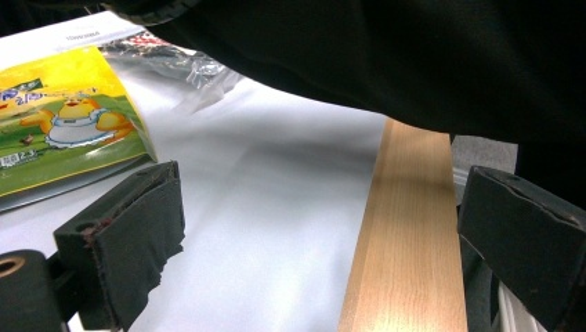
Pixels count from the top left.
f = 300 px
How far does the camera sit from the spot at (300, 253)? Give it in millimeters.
It's roughly 183 millimeters from the lens.
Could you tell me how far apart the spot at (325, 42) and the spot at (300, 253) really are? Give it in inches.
That's roughly 5 inches.
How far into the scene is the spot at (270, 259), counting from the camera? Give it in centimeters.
I'd estimate 18 centimeters.
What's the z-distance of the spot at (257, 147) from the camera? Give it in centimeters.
26 centimeters.
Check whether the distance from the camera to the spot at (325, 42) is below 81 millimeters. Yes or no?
no
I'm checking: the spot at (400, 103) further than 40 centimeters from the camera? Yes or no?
no
